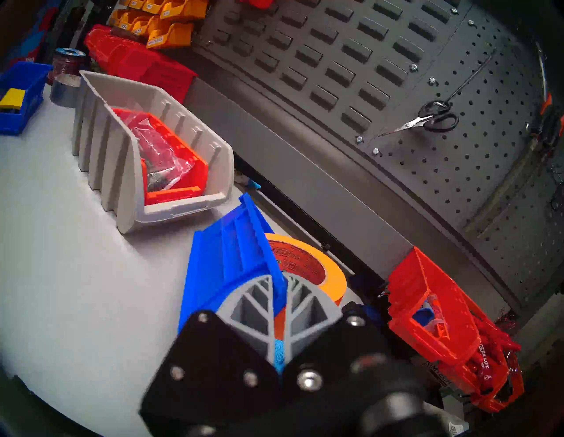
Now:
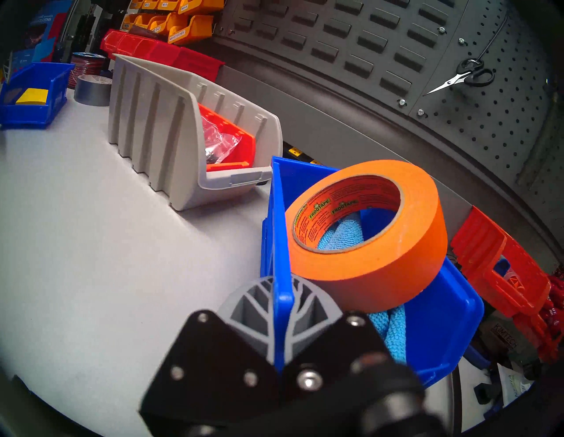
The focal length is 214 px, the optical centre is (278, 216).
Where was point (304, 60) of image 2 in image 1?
[273, 84]
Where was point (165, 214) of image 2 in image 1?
[110, 236]
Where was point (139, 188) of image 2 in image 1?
[90, 207]
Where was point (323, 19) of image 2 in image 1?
[297, 44]
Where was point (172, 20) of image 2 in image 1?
[154, 24]
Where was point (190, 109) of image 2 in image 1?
[131, 147]
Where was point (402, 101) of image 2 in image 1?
[359, 138]
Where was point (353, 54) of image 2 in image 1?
[319, 85]
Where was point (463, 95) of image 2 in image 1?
[422, 137]
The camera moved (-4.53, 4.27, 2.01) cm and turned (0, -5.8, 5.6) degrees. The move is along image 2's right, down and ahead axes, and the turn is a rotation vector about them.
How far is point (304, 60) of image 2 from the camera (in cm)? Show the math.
Same point in image 1: (273, 84)
Lens distortion: too large to triangulate
Estimated depth ≈ 39.4 cm
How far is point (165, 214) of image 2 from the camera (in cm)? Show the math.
Same point in image 1: (110, 236)
Lens distortion: too large to triangulate
Estimated depth ≈ 22.5 cm
